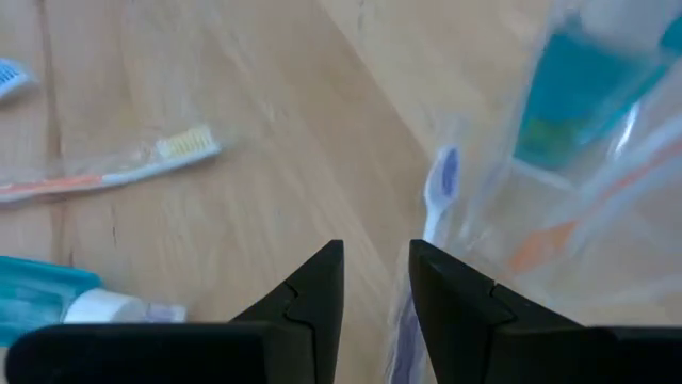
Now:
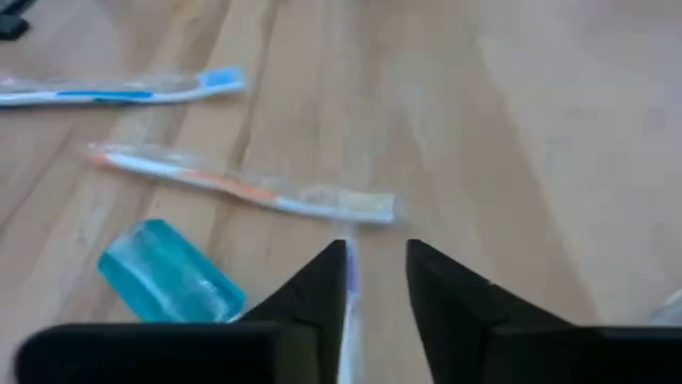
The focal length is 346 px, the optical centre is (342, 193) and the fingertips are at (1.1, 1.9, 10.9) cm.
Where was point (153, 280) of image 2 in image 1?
out of view
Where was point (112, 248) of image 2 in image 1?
out of view
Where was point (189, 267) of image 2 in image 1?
[25, 279]
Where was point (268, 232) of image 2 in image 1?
[108, 212]
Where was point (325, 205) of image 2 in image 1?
[153, 162]
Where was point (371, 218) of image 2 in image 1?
[198, 155]
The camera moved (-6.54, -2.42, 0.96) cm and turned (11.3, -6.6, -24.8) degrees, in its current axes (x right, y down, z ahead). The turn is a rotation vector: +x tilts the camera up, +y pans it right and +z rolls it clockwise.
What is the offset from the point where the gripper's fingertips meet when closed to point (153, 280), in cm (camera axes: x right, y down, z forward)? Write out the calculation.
Same point in image 1: out of view, so can't triangulate
Depth by eye ≈ 15.0 cm
Right of the camera = (x - centre x) · depth / focal length = (153 - 342) · 15.0 / 346 = -8.2 cm
Down from the camera = (y - centre y) · depth / focal length = (280 - 193) · 15.0 / 346 = 3.8 cm
Offset = (right, down, depth) - fingertips = (-8.2, 3.8, 15.0) - (1.1, 1.9, 10.9) = (-9.3, 1.9, 4.1) cm
Is that point where the fingertips would close? no
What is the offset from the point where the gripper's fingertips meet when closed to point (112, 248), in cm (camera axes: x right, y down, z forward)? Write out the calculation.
Same point in image 1: out of view, so can't triangulate
Depth by eye ≈ 15.7 cm
Right of the camera ≈ -10.6 cm
Down from the camera ≈ 2.5 cm
Offset = (right, down, depth) - fingertips = (-10.6, 2.5, 15.7) - (1.1, 1.9, 10.9) = (-11.7, 0.6, 4.8) cm
Is that point where the fingertips would close? no
